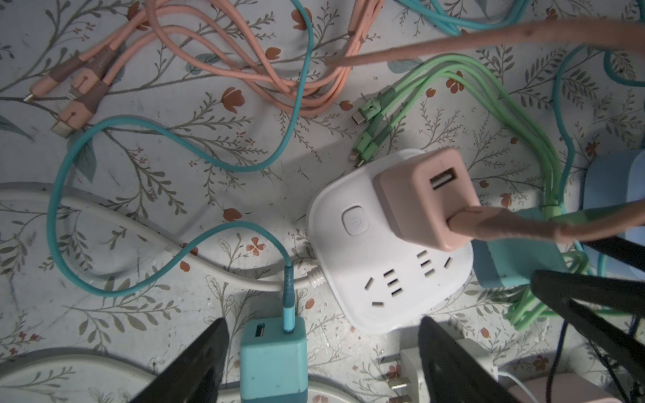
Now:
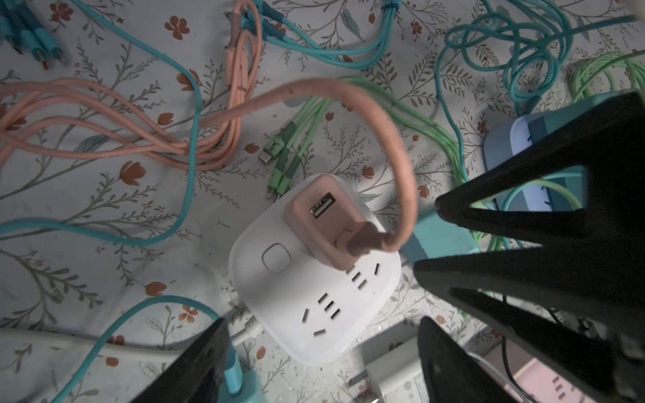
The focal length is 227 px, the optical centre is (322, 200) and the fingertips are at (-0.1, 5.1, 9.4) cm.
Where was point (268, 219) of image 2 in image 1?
[358, 179]
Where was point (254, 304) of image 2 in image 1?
[324, 256]
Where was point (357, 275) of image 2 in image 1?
[427, 262]
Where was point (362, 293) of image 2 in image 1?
[428, 281]
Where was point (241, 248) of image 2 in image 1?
[325, 200]
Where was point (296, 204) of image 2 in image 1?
[418, 170]
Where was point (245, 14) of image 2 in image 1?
out of view
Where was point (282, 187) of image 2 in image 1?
[367, 152]
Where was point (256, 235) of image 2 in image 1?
[341, 192]
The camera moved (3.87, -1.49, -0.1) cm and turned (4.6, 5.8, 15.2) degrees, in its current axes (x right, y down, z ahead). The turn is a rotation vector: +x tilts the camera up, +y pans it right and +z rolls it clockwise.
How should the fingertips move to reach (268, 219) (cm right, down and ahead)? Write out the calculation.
Match in image 1: (358, 179)
Lens distortion: small
Corrected for the turn = (358, 179) rotated by (-4.6, -5.8, -15.2) degrees = (331, 192)
Shift in x = 331 - 268 = 63 px
Pixels from centre = 331 - 322 = 9 px
Depth = (focal length × move right - pixels from centre × move ahead) / shift = (227 × 3.87 - 9 × (-0.1)) / 63 = (878.49 - (-0.9)) / 63 = 879.39 / 63 = 14.0 cm
Right of the camera = (x - centre x) × depth / focal length = (268 - 322) × 14.0 / 227 = -3.3 cm
Down from the camera = (y - centre y) × depth / focal length = (219 - 200) × 14.0 / 227 = 1.2 cm
From the fingertips = (right, down, depth) - fingertips = (-3.3, 1.2, 14.0) - (-0.1, 5.1, 9.4) = (-3.2, -3.9, 4.6) cm
Between the fingers? no
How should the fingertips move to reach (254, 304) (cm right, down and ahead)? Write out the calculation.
Match in image 1: (324, 256)
Lens distortion: small
Corrected for the turn = (324, 256) rotated by (-4.6, -5.8, -15.2) degrees = (318, 276)
Shift in x = 318 - 254 = 64 px
Pixels from centre = 318 - 322 = -4 px
Depth = (focal length × move right - pixels from centre × move ahead) / shift = (227 × 3.87 - (-4) × (-0.1)) / 64 = (878.49 - 0.4) / 64 = 878.09 / 64 = 13.7 cm
Right of the camera ≈ -4.1 cm
Down from the camera ≈ 5.8 cm
From the fingertips = (right, down, depth) - fingertips = (-4.1, 5.8, 13.7) - (-0.1, 5.1, 9.4) = (-4.0, 0.7, 4.3) cm
Between the fingers? no
